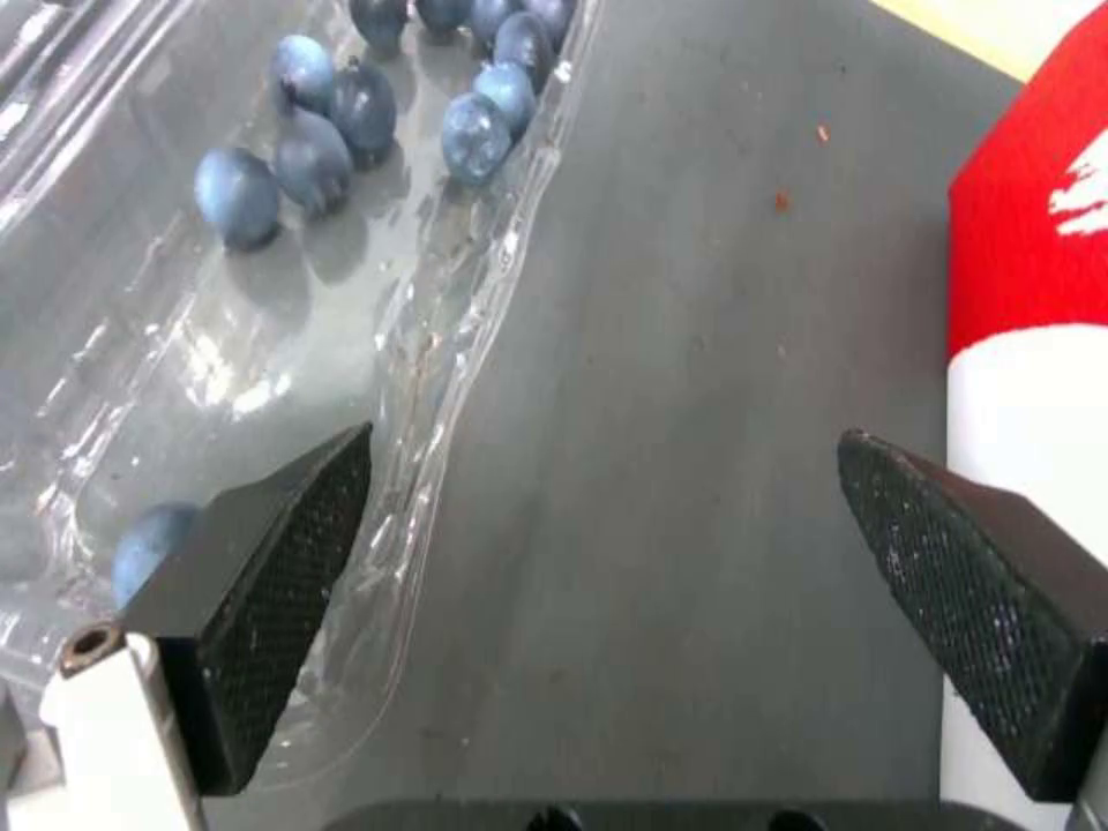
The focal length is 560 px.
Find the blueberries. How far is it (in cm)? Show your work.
Pixel: (346, 109)
Endpoints: (337, 128), (392, 95)
Apparent size = √((392 − 337)² + (128 − 95)²) = 64 px
Physical size ≈ 1.8 cm
Depth = focal length × physical size ÷ apparent size = 560 × 1.8 ÷ 64 = 15.8 cm
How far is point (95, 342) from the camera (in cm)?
13.8
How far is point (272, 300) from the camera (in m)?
0.150
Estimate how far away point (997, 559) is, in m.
0.078
